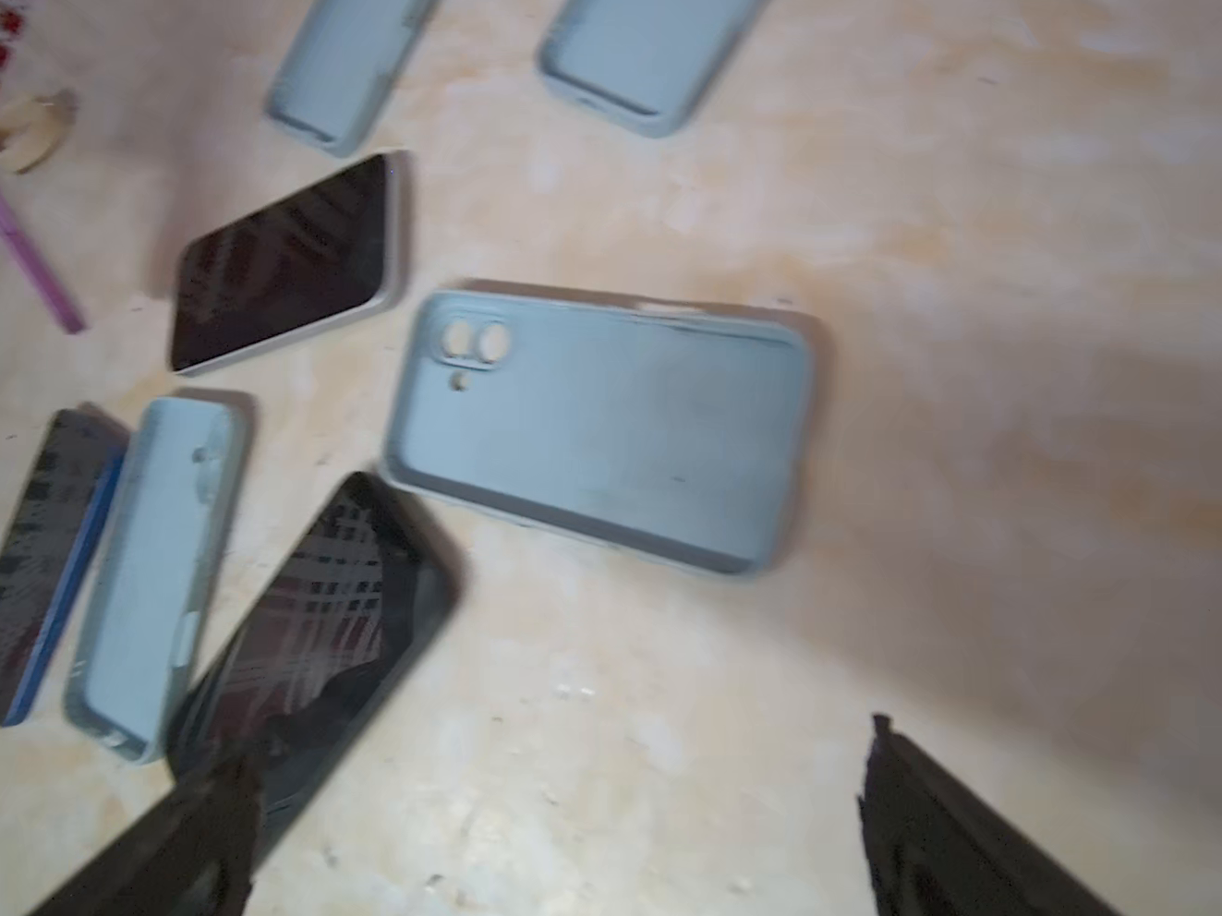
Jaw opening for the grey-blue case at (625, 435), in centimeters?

7.7cm

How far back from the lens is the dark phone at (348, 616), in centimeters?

23.1cm

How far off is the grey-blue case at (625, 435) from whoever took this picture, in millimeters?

208mm

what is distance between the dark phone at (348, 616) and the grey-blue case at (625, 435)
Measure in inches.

4.8in

